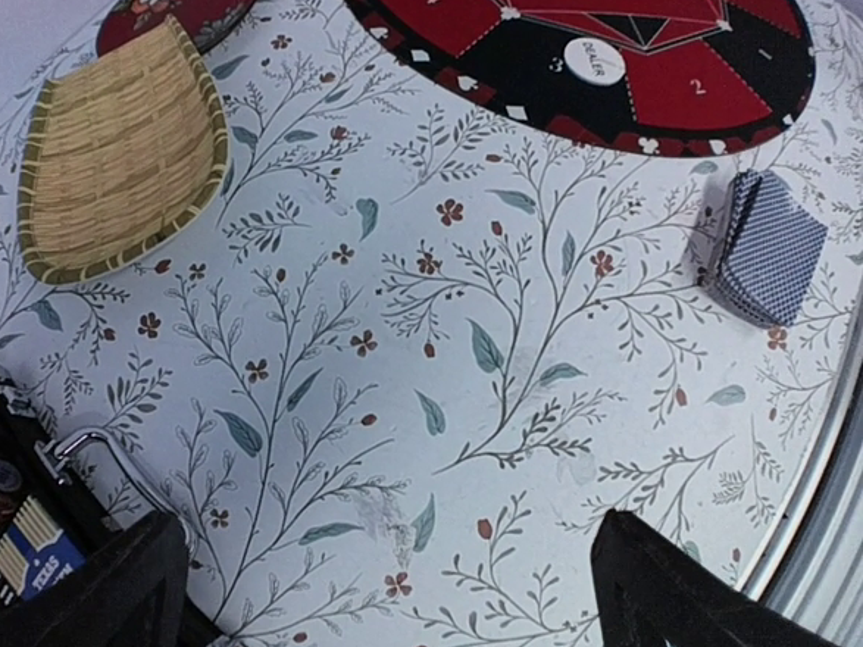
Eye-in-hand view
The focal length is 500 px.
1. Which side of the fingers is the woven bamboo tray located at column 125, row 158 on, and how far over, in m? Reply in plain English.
About 0.191 m to the left.
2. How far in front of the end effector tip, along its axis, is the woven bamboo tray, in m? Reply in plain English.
Still 0.268 m.
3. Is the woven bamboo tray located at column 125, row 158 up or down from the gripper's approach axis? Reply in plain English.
Move up.
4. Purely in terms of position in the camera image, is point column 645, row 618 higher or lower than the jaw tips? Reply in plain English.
In the camera image, point column 645, row 618 appears lower than the jaw tips.
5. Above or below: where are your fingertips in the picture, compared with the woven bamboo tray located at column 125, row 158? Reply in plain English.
In the picture, the fingertips are below the woven bamboo tray located at column 125, row 158.
